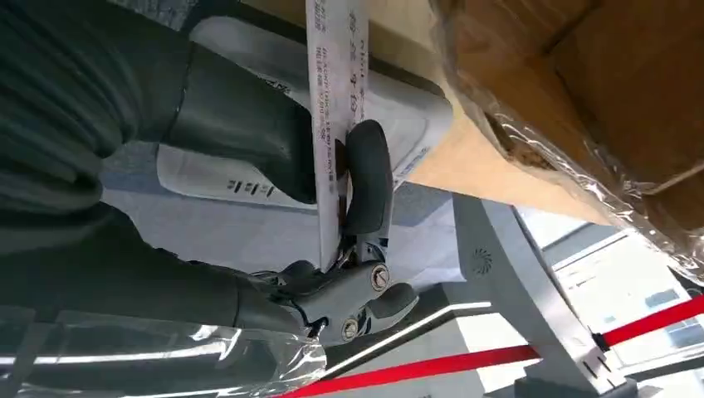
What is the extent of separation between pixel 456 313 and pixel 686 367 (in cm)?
161.5

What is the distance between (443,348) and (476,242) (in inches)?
79.14

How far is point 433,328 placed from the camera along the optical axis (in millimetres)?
3014

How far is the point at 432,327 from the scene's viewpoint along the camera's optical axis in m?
3.02

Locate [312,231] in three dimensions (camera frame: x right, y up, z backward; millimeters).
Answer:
(-209, -156, -1867)

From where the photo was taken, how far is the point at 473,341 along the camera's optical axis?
2.96 m

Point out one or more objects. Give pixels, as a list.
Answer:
- thin white card [336,124]

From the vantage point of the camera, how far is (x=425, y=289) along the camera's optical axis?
3.12 metres

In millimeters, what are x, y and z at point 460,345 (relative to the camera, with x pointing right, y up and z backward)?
(878, -1177, -2925)

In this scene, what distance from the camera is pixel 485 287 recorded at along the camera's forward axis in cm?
122.6

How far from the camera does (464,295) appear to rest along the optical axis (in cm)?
309.5

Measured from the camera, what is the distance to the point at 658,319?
1.18 metres

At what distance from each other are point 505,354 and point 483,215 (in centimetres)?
46.1

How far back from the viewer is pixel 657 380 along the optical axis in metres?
2.66

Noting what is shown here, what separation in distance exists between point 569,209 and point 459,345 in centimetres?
285.1
